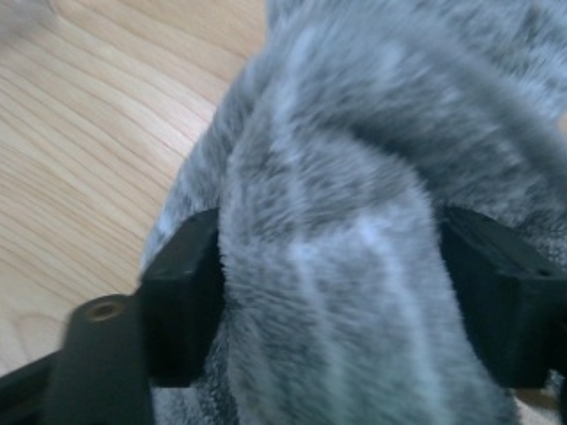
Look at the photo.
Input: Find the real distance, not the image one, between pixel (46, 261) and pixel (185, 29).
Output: about 11.4 centimetres
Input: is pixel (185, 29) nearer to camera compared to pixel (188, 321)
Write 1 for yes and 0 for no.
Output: 0
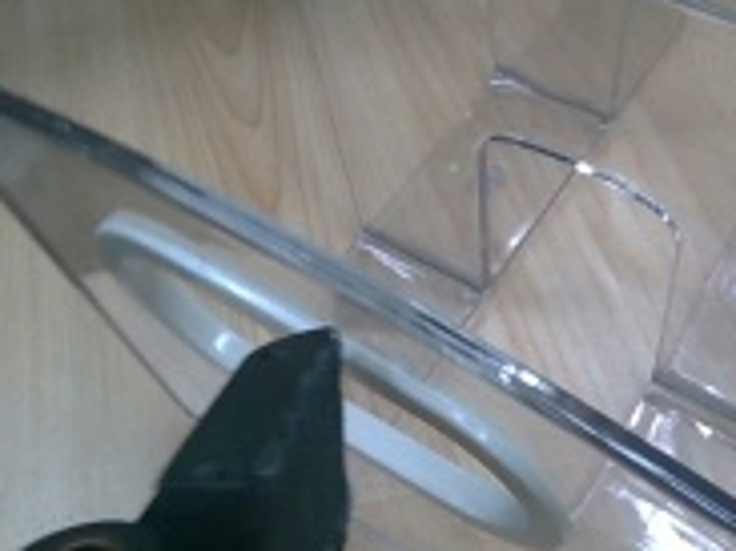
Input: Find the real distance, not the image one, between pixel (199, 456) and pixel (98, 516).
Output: about 18.8 centimetres
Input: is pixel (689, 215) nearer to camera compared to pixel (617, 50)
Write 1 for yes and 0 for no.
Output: 1
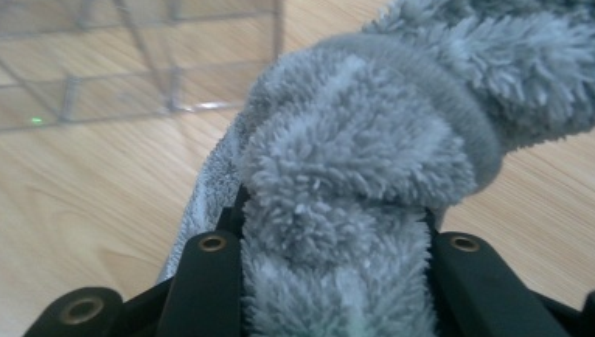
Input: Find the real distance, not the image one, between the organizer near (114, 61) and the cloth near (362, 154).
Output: about 27.1 centimetres
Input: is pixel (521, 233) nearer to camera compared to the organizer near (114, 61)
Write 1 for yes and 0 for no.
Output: 1
